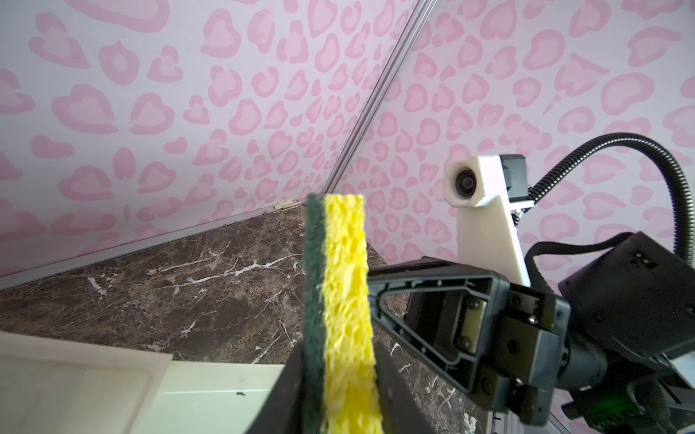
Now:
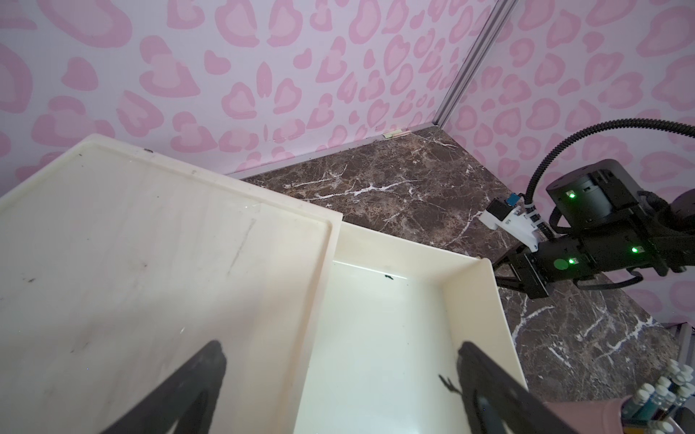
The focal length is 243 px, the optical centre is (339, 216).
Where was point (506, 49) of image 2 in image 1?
[372, 147]
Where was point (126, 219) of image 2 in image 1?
out of view
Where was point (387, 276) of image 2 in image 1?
[239, 393]
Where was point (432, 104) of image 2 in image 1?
[319, 180]
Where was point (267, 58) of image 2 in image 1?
[129, 144]
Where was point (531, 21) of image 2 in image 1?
[386, 131]
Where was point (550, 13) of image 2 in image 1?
[397, 130]
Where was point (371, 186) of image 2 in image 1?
[255, 263]
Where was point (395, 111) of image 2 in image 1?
[284, 186]
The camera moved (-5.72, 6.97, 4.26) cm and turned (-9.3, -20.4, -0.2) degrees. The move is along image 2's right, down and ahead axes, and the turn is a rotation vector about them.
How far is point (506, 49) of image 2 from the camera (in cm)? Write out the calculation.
Match in image 1: (372, 147)
Lens distortion: small, but non-square pixels can throw off triangulation
Depth ≈ 62.9 cm
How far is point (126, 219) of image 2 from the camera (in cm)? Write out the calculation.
Match in image 1: out of view, so can't triangulate
Depth ≈ 15.5 cm
